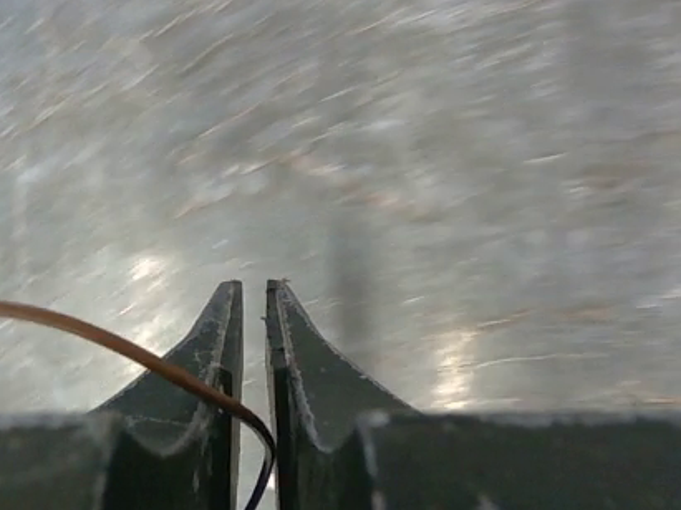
The surface at (22, 12) lies at a distance from the surface at (353, 212) of about 13.9 centimetres.
The estimated distance from the surface at (121, 163) to the surface at (506, 370) is 14.2 centimetres.
distance from the surface at (246, 32) to the surface at (497, 409) is roughly 14.7 centimetres
The camera is separated from the surface at (246, 32) by 21.4 centimetres.
The distance between the camera and the surface at (506, 370) comes out to 20.9 centimetres.
The surface at (5, 350) lies at roughly 21.3 centimetres from the camera.
The surface at (353, 212) appears at a camera distance of 21.1 centimetres.
